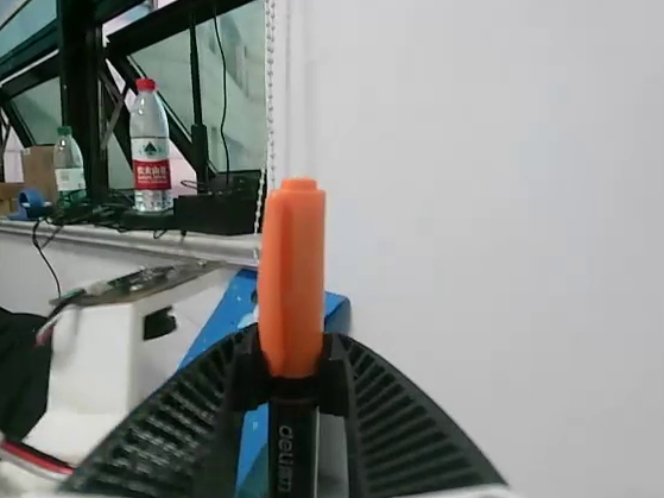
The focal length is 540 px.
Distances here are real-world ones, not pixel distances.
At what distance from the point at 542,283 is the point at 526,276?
0.01m

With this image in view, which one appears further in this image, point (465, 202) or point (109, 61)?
point (109, 61)

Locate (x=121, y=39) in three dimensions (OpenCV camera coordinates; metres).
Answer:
(-0.470, -0.467, 1.179)

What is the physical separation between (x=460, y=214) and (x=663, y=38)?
18.4 centimetres

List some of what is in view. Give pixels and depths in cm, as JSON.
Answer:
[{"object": "marker", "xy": [291, 271], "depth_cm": 12.0}]

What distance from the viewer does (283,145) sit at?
2.000 feet

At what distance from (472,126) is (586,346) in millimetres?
190

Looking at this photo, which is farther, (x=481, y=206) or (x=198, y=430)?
(x=481, y=206)

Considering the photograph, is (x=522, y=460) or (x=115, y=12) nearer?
(x=522, y=460)

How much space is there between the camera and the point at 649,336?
1.220 feet

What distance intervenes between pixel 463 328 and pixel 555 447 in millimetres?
110

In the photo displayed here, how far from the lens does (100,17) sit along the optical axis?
1.21 m

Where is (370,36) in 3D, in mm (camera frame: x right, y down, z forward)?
(37, -205, 516)

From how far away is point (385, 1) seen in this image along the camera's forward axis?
0.50 m

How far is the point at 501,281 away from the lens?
0.44 m

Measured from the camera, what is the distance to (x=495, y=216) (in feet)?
1.43

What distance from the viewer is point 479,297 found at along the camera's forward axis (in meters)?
0.45

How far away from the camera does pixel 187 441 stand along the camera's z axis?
0.09 metres
